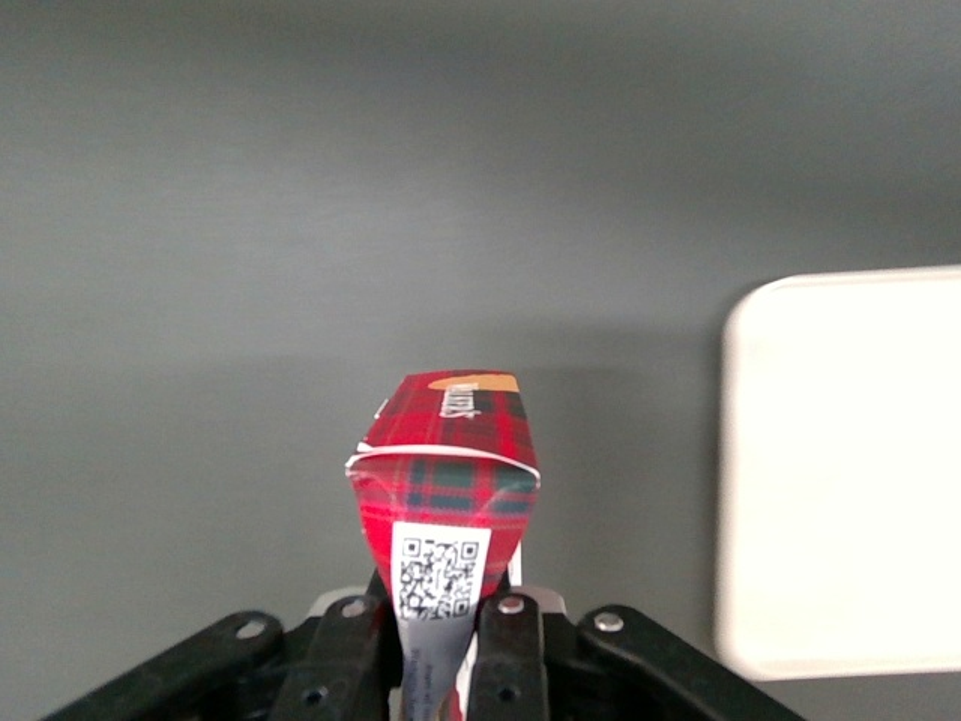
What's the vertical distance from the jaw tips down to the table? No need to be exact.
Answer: 197 mm
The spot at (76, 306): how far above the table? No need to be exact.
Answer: 0 mm
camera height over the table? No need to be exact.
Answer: 348 mm
